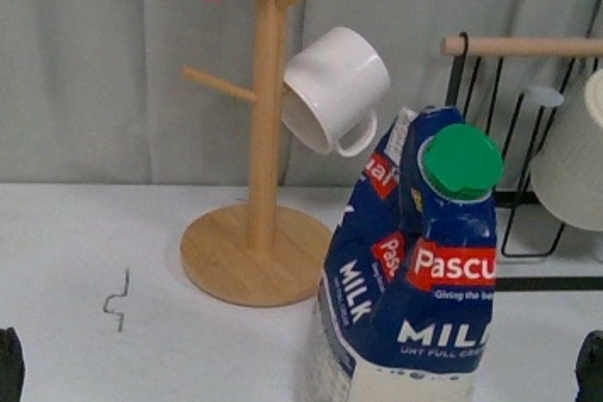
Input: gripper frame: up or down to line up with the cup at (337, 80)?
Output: Shift down.
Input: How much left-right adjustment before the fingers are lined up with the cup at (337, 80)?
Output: 6.9cm to the right, more or less.
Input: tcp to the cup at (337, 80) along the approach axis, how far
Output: 37.6cm forward.
